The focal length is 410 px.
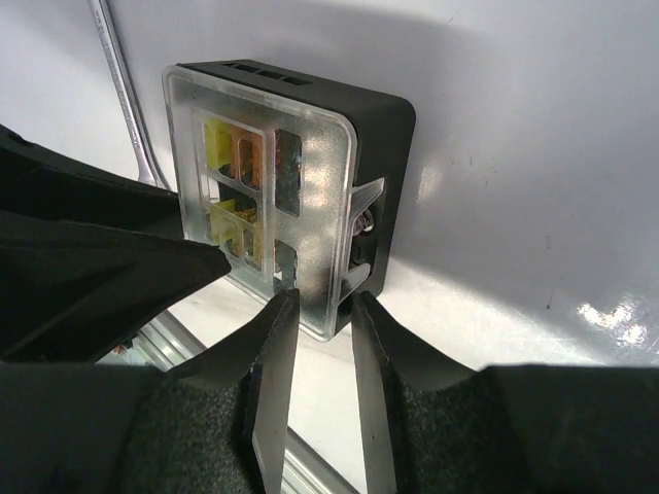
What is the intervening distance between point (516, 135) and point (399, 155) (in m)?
0.04

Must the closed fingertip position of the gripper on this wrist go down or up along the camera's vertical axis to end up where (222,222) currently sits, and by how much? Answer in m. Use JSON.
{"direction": "up", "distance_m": 0.029}

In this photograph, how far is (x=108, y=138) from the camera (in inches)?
11.23

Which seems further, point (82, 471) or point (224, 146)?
point (224, 146)

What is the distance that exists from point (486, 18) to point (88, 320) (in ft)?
0.53

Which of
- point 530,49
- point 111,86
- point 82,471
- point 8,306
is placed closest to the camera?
point 82,471

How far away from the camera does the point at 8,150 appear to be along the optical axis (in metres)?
0.14

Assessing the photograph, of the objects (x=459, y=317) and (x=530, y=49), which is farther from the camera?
(x=459, y=317)

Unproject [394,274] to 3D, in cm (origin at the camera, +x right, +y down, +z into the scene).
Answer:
(2.6, 1.0, 16.8)

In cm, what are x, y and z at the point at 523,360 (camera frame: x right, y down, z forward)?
(7.0, 4.0, 14.7)

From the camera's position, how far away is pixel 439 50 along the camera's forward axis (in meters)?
0.12

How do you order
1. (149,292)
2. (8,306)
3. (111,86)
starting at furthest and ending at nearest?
(111,86), (149,292), (8,306)

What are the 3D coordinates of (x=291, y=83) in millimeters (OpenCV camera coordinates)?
(-13, -55, 134)

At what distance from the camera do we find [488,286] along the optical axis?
5.64 inches

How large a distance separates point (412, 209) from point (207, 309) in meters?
0.19

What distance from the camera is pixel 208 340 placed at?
0.31 metres

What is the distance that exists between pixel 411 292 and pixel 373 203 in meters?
0.05

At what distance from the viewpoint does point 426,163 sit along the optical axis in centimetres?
13.9

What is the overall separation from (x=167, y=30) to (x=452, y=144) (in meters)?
0.16

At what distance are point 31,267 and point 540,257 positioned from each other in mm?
161

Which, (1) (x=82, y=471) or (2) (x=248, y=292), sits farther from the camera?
(2) (x=248, y=292)

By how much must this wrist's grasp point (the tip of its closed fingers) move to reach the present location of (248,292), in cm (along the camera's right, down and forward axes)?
(-3.0, 0.0, 2.4)

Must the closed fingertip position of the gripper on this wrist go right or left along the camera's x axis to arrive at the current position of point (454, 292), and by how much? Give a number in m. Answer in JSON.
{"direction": "right", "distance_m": 0.052}

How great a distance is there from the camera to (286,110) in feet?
0.40

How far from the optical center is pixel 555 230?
0.12m

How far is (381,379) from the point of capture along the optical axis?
7.6 centimetres

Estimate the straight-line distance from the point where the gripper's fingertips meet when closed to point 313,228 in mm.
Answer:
29
